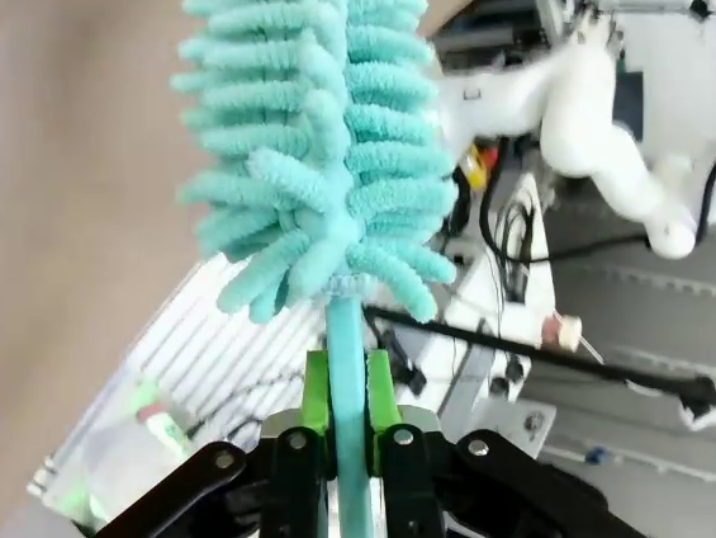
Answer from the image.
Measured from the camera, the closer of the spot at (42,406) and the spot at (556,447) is the spot at (42,406).
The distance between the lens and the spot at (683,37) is 233.7 cm.
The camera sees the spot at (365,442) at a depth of 12.1 cm.
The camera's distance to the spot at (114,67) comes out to 34.2 cm.
